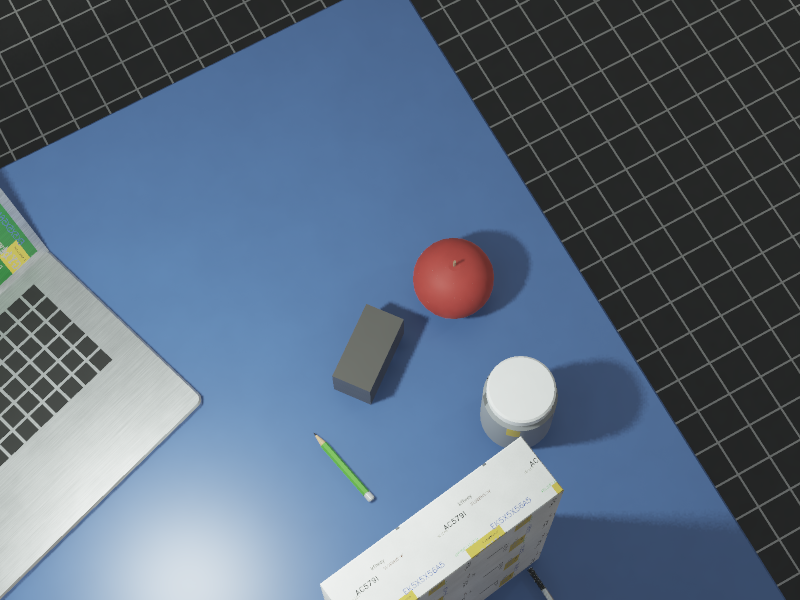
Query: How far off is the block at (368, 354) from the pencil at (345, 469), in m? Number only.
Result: 0.11
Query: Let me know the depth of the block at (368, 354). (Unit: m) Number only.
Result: 1.63
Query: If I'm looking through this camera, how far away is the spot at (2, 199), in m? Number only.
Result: 1.63
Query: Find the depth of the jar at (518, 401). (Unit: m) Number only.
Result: 1.56
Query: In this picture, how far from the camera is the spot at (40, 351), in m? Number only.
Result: 1.67
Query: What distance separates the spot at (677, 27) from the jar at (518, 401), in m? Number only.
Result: 1.16
